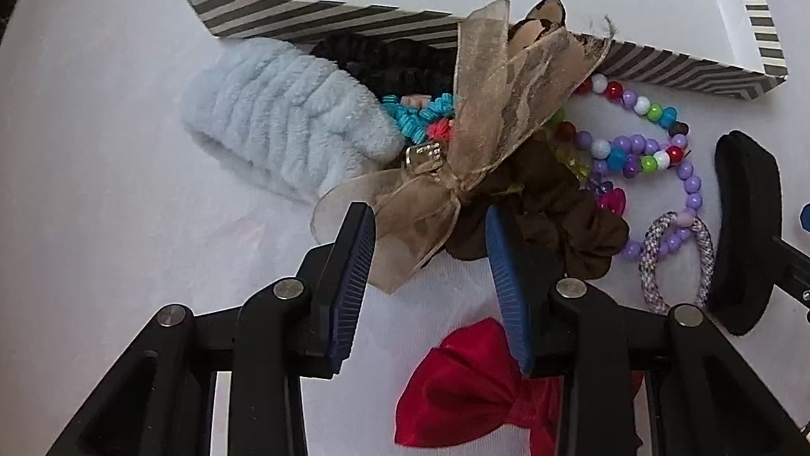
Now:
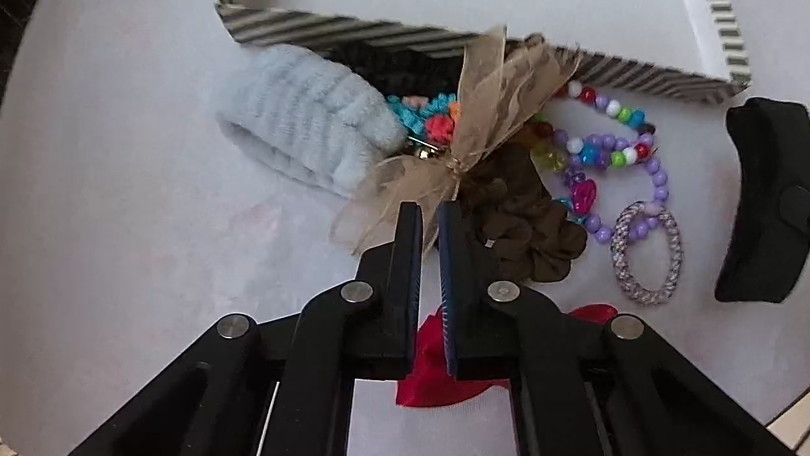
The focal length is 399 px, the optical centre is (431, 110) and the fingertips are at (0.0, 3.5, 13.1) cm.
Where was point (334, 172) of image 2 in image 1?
[318, 187]
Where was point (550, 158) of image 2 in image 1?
[572, 165]
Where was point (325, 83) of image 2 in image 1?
[305, 83]
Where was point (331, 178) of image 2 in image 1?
[315, 194]
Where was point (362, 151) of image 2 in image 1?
[350, 164]
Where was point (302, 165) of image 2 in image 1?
[282, 179]
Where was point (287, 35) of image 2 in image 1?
[267, 26]
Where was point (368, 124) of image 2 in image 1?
[358, 131]
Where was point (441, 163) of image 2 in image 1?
[440, 182]
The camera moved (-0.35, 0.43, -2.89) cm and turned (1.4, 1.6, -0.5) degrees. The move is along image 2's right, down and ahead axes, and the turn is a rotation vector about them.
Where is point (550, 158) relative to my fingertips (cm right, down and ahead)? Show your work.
Match in image 1: (572, 165)
Lens distortion: small
Without the rotation = (572, 165) rotated by (-1.4, -1.6, 0.5) degrees = (560, 176)
Shift in y = 176 − 158 = 18 px
Pixels from centre = 176 − 110 = 66 px
Depth = (focal length × move down − pixels from centre × move ahead) / shift = (399 × 0.43 − 66 × (-2.89)) / 18 = (171.57 − (-190.74)) / 18 = 362.31 / 18 = 20.1 cm
Right of the camera ≈ 6.3 cm
Down from the camera ≈ 2.5 cm
Offset = (right, down, depth) − fingertips = (6.3, 2.5, 20.1) − (0.0, 3.5, 13.1) = (6.3, -1.0, 7.0) cm
Between the fingers? no
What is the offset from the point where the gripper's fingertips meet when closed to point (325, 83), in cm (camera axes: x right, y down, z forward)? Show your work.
Match in image 1: (305, 83)
Lens distortion: small
Without the rotation = (305, 83) rotated by (-1.4, -1.6, 0.5) degrees = (293, 91)
Shift in x = 293 − 325 = -32 px
Pixels from centre = 293 − 431 = -138 px
Depth = (focal length × move right − pixels from centre × move ahead) / shift = (399 × (-0.35) − (-138) × (-2.89)) / (-32) = (-139.65 − 398.82) / (-32) = -538.47 / (-32) = 16.8 cm
Right of the camera ≈ -4.6 cm
Down from the camera ≈ -1.2 cm
Offset = (right, down, depth) − fingertips = (-4.6, -1.2, 16.8) − (0.0, 3.5, 13.1) = (-4.6, -4.7, 3.7) cm
Between the fingers? no
